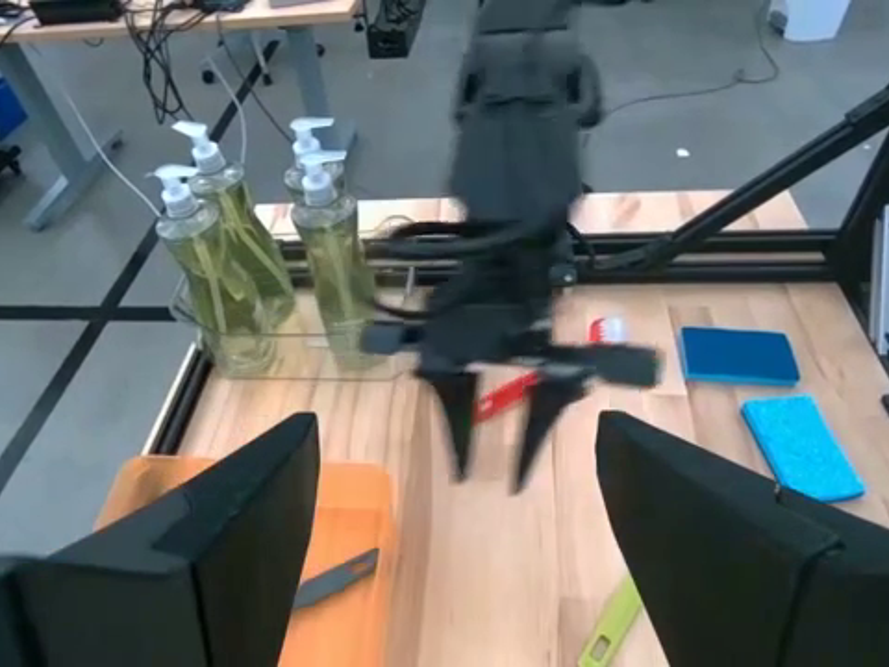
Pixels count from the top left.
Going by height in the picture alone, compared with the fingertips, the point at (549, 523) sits lower.
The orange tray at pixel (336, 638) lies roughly 0.45 metres from the fingertips.
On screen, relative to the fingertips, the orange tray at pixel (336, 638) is lower.
